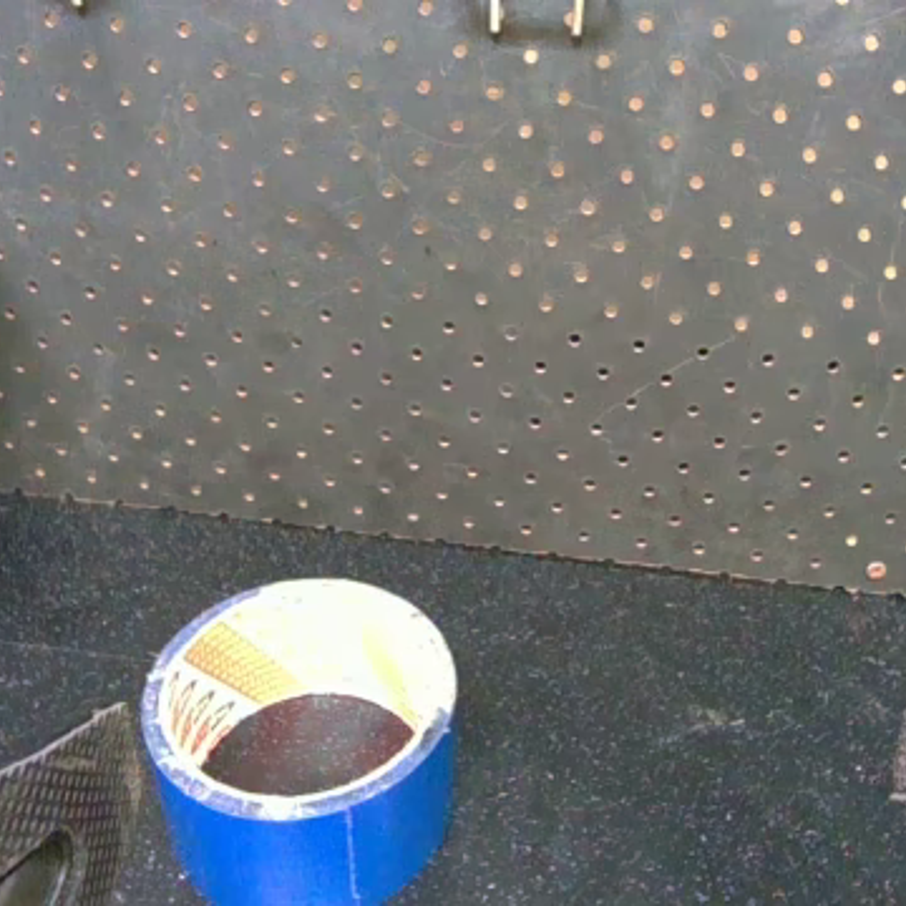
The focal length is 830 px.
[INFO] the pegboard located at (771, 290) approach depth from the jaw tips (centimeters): 24
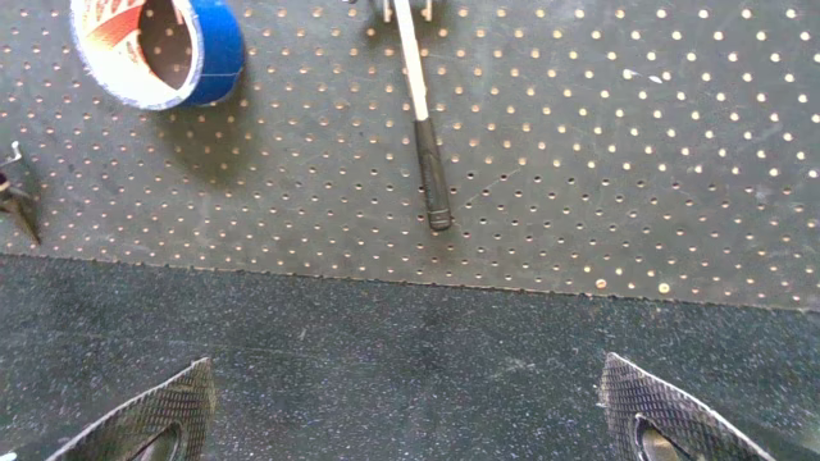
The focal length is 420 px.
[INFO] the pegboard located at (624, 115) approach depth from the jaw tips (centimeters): 23
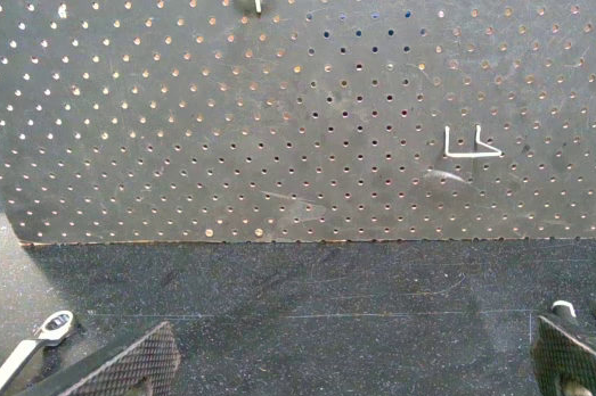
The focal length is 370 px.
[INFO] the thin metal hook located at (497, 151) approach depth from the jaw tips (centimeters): 24
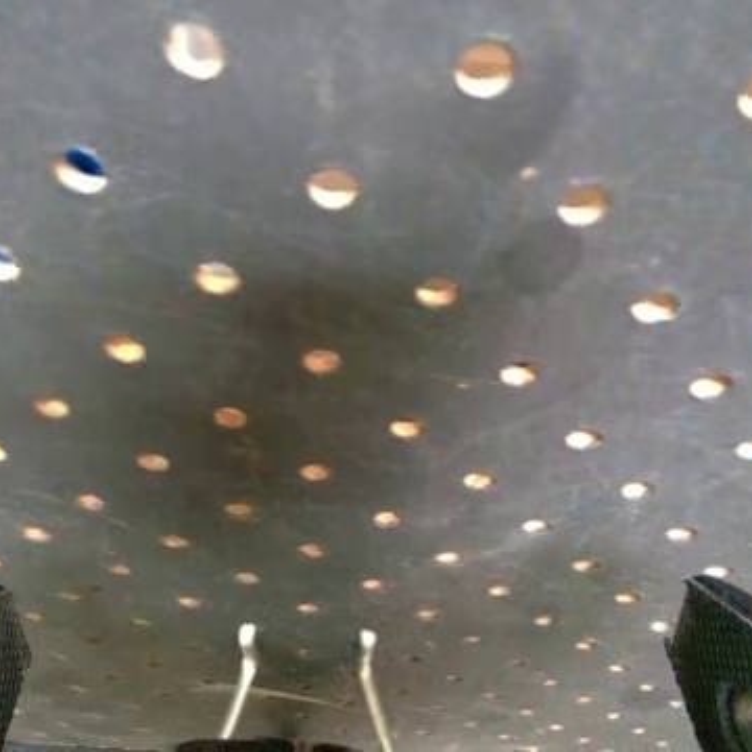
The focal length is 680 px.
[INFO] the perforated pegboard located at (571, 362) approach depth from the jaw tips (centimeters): 1
